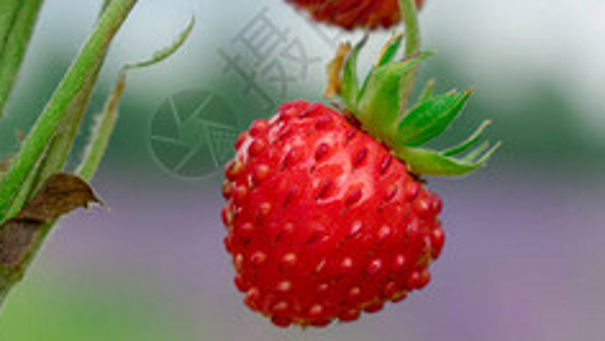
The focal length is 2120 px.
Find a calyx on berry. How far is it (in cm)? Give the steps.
Location: (406, 111)
Opposite edges: (337, 60), (478, 167)
Apparent span = √((478 - 337)² + (167 - 60)²) = 177 px
Actual span ≈ 1.2 cm
Distance from the camera = focal length · actual span / apparent span = 2120 · 1.2 / 177 = 14.4 cm
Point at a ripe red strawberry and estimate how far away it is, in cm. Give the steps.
Location: (342, 196)
Opposite edges: (257, 311), (429, 88)
Apparent span = √((429 - 257)² + (311 - 88)²) = 282 px
Actual span ≈ 1.9 cm
Distance from the camera = focal length · actual span / apparent span = 2120 · 1.9 / 282 = 14.3 cm
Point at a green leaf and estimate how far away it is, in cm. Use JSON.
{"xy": [431, 119], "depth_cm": 14.3}
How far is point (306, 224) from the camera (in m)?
0.141
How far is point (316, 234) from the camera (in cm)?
14.1
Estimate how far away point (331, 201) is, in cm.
14.1
